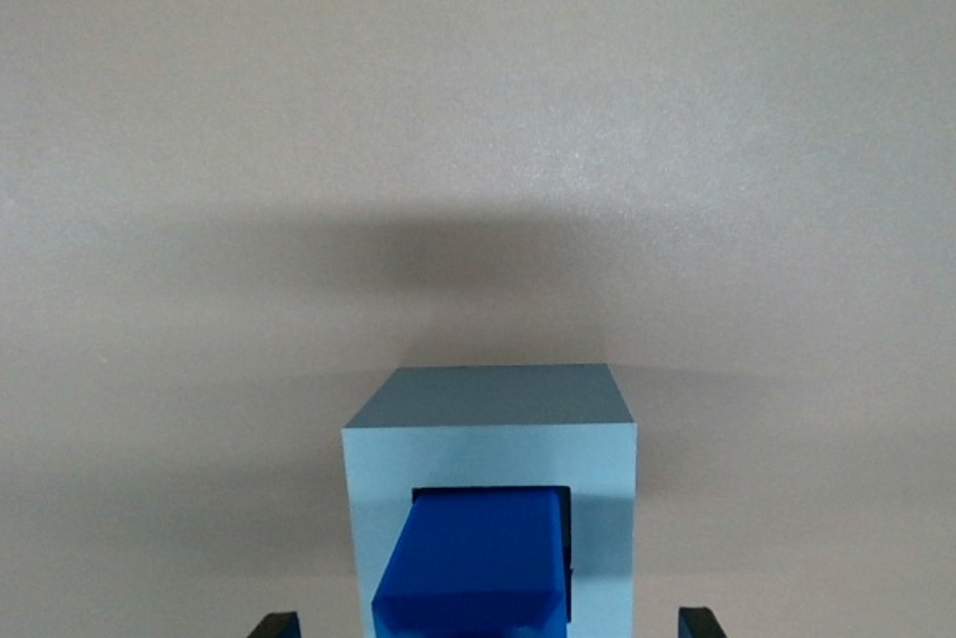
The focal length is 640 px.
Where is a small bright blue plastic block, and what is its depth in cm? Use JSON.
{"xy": [468, 607], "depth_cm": 14.7}
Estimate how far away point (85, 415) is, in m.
0.276
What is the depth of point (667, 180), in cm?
25.2
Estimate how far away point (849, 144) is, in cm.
24.9
